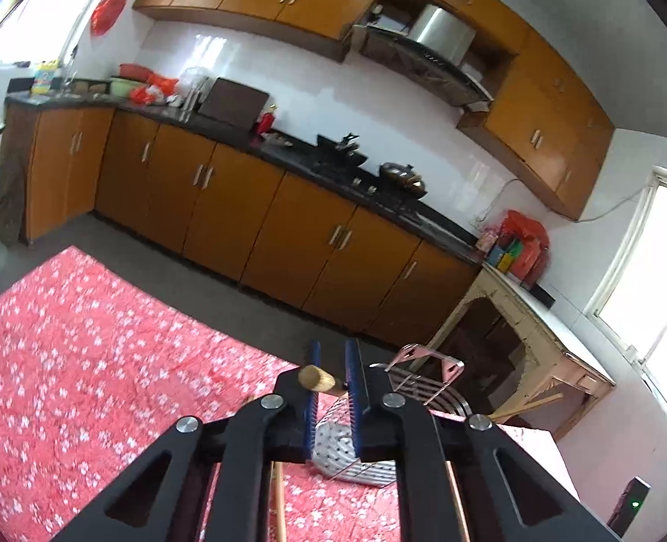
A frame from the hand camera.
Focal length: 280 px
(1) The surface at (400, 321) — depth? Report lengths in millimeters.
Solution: 1589 mm
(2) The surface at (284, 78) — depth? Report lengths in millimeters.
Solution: 1497 mm
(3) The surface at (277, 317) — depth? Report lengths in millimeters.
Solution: 1503 mm
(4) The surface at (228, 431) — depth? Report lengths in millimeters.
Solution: 64 mm
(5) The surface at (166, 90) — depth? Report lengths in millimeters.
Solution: 1346 mm
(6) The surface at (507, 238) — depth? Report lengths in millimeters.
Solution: 1809 mm
